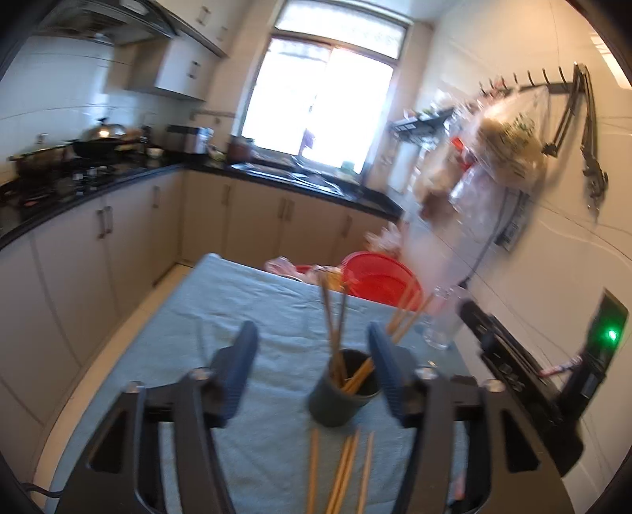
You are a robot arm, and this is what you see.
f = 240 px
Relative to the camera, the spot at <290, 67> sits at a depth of 1570 mm.
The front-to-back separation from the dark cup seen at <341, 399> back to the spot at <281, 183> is 1135 mm.
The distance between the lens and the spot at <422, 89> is 1403 mm.
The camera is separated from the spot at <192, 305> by 429 mm.
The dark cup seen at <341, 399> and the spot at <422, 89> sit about 2071 mm from each other.
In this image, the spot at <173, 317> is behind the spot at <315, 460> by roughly 140 mm.
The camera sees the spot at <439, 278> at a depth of 906 mm.
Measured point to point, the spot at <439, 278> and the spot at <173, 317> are 935 mm apart.
